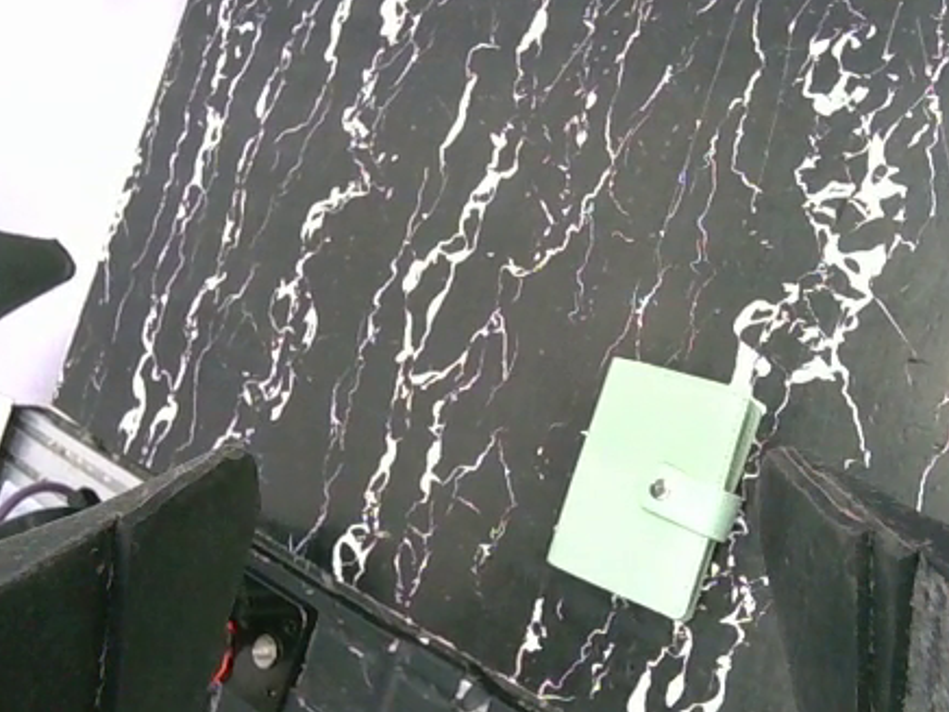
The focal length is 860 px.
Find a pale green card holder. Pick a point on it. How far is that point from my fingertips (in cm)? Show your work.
Where the fingertips would meet: pixel (505, 464), depth ≈ 14.9 cm
Pale green card holder: pixel (649, 506), depth ≈ 38.3 cm
Ahead = object depth − fingertip depth = 38.3 − 14.9 = 23.4 cm
Right of the fingertips ≈ 5.2 cm
Down from the fingertips ≈ 4.5 cm
Total distance = √(ahead² + right² + down²) = √(23.4² + 5.2² + 4.5²) = 24.4 cm
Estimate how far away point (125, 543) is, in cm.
10.1
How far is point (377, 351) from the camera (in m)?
0.52
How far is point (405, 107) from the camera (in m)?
0.55
